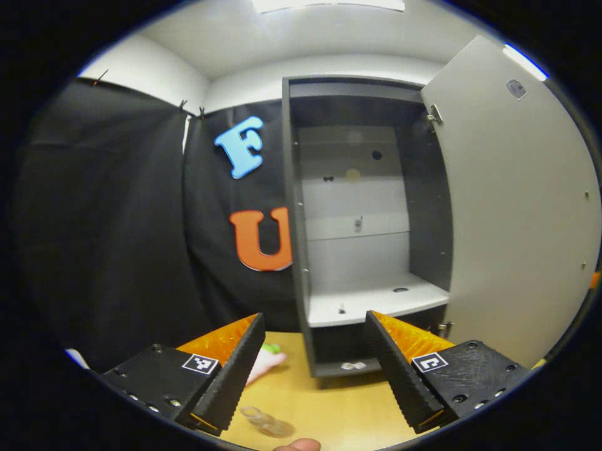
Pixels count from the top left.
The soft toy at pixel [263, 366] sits 44.6 centimetres from the camera.
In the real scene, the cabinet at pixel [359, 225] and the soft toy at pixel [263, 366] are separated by 57.3 centimetres, point to point.
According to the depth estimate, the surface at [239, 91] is 84.3 centimetres from the camera.
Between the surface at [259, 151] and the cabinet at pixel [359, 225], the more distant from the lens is the surface at [259, 151].
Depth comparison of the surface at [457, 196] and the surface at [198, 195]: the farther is the surface at [198, 195].
